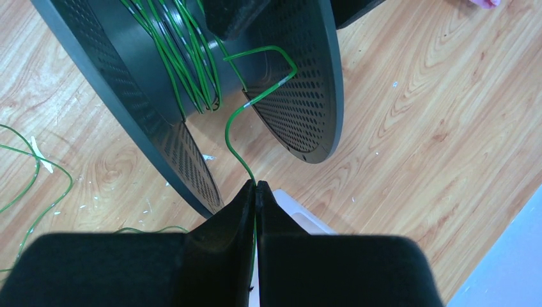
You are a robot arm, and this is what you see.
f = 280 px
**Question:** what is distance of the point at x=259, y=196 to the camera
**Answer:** 119 millimeters

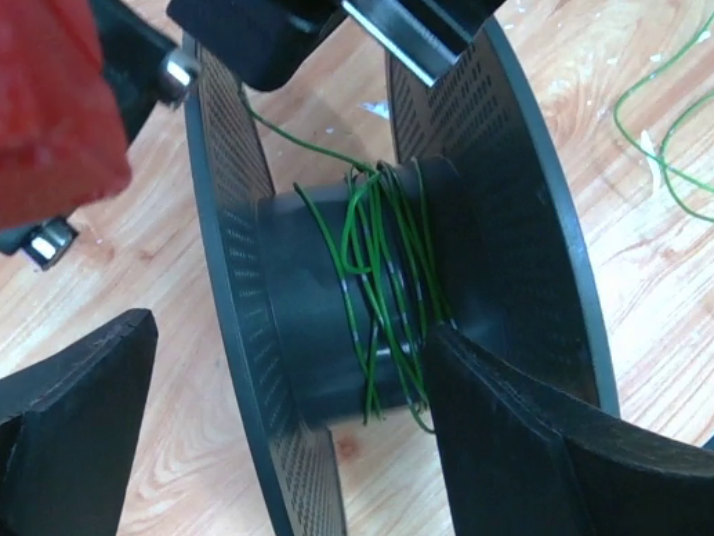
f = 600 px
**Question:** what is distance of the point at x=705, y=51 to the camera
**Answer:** 318 millimeters

